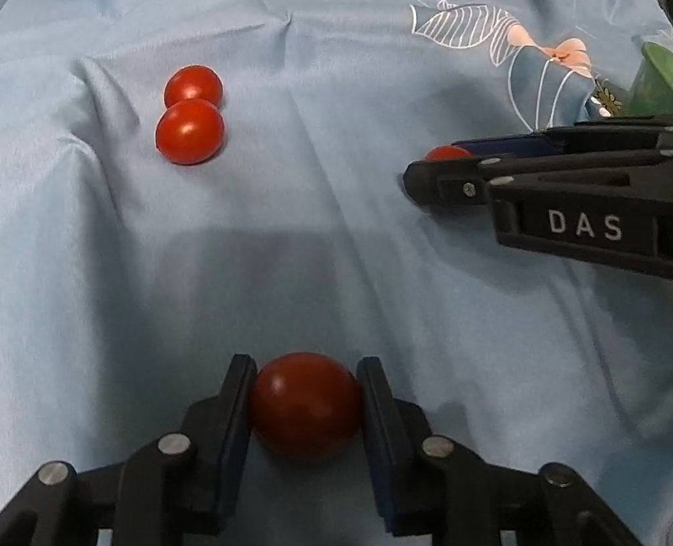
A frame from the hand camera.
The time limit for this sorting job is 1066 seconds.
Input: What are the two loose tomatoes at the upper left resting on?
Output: They are resting on the blue cloth.
Input: Is the blue flowered cloth seen at <310, 31> nearer than 10 cm to the camera or not? (Y/N)
Output: N
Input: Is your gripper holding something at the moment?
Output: Yes, it is.
Input: distance from camera to the spot at pixel <46, 473>? A rough figure will do.
Output: 6 cm
Input: Kindly provide the distance between the blue flowered cloth seen at <310, 31> and the red tomato seen at <306, 405>. A rough figure will do.
Output: 19 cm
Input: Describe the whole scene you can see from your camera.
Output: A light blue cloth with a printed floral design covers the surface. My black gripper holds a small red tomato, and two more tomatoes sit together at the upper left. On the right, another black gripper marked DAS has a red object at its tip, and part of something green shows at the upper right edge.
Input: Can you tell how far the red tomato seen at <306, 405> is from the camera? A rough figure will do.
Output: 10 cm
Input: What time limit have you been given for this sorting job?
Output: 1066 seconds
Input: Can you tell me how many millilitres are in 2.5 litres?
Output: 2500 millilitres
